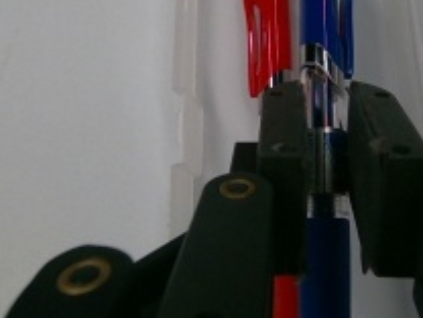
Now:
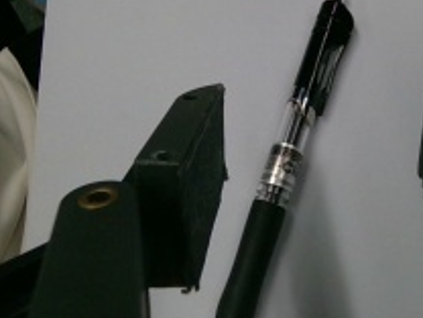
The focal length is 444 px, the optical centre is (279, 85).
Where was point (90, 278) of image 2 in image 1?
on the gripper
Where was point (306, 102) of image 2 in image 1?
moved
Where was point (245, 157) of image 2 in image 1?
out of view
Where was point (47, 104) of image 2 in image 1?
out of view
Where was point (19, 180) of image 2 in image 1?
out of view
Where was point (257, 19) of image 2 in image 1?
out of view
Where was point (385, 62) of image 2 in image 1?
out of view
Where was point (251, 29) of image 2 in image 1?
out of view
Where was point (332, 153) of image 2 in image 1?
out of view
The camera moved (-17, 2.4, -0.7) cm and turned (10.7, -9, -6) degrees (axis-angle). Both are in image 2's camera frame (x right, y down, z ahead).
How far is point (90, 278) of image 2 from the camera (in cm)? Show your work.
In image 1: it moves with the camera, so can't triangulate
Estimated depth ≈ 5.2 cm
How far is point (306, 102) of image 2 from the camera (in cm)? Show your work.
In image 1: it moved, so can't triangulate
Estimated depth ≈ 16.4 cm
